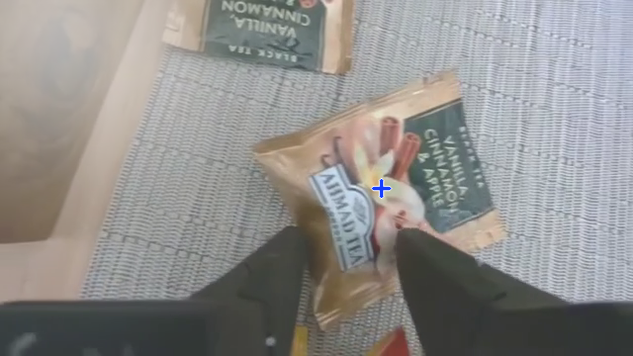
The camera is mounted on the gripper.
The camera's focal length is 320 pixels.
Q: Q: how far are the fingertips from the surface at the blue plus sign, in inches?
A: 0.8
